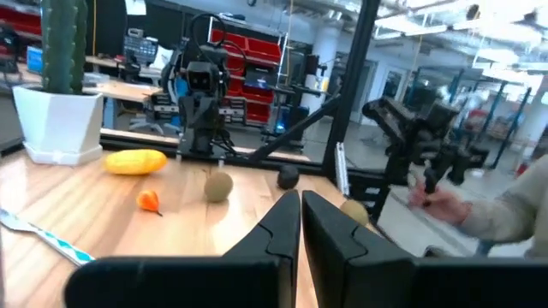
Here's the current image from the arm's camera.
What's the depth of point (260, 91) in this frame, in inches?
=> 167.4 in
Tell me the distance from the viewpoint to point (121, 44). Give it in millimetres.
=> 3918 mm
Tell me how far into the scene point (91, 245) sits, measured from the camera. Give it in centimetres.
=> 35.5 cm
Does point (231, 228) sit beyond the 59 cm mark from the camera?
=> No
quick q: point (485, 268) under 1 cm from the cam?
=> No
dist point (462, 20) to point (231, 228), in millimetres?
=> 5681 mm
